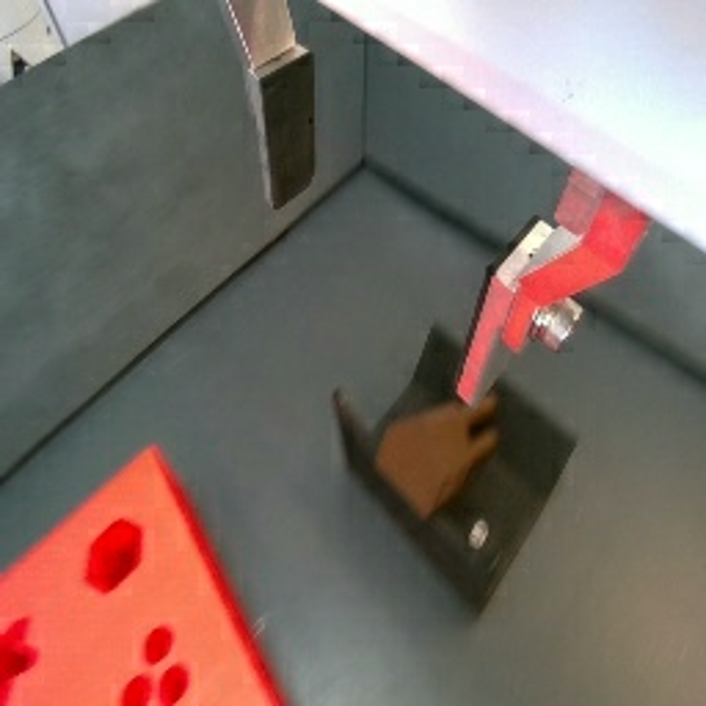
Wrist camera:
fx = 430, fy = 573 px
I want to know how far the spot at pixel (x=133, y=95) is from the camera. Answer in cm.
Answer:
Roughly 40.8 centimeters.
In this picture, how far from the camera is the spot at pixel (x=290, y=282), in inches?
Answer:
Roughly 17.4 inches.
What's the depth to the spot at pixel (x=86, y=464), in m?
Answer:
Roughly 0.366 meters.
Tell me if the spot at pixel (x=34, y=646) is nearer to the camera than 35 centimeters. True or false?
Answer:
True.
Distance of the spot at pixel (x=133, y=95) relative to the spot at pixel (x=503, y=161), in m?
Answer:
Roughly 0.357 meters.
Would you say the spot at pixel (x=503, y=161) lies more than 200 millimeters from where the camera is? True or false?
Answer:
True.
